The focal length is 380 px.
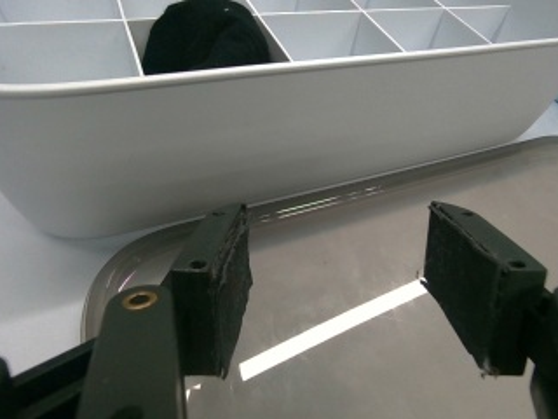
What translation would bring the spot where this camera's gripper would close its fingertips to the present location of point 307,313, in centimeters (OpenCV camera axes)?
(-0.4, 3.4, 3.8)

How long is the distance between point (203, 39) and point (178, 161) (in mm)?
55

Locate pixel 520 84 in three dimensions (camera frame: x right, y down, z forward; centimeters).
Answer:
(12.0, -6.2, 18.1)

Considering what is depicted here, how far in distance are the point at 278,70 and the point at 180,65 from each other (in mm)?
60

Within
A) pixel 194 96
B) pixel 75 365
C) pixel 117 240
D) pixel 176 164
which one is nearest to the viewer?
pixel 75 365

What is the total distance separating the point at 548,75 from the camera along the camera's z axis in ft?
0.611

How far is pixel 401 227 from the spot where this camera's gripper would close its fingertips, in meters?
0.084

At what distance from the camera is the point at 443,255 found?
8.9cm

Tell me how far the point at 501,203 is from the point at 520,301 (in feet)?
0.516

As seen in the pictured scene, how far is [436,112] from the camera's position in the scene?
0.567 ft

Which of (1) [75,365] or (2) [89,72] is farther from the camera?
(2) [89,72]

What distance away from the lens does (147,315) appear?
64 millimetres

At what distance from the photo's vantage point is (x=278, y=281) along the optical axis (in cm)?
15.8

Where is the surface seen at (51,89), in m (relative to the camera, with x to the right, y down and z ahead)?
(-0.058, -0.031, 0.100)

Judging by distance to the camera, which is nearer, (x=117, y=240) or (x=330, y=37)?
(x=117, y=240)

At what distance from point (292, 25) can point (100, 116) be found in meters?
0.125

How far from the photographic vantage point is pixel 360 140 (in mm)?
167

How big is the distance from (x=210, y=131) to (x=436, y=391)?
12.5cm

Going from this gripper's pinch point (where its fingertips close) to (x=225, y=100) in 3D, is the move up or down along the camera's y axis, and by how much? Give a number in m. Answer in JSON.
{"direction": "up", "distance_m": 0.042}

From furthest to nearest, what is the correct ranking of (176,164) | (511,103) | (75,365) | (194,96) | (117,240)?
(511,103) > (117,240) > (176,164) > (194,96) > (75,365)

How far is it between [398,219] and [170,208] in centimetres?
10.9

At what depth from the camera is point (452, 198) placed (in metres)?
0.201

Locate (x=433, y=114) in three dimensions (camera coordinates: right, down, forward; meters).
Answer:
(0.072, -0.044, 0.173)

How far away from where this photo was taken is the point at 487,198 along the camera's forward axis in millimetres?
204

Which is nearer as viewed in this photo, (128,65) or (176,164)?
(176,164)

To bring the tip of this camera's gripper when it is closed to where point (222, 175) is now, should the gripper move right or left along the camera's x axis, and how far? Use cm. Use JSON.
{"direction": "left", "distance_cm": 3.8}

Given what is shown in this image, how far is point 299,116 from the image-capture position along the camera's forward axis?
0.461 feet
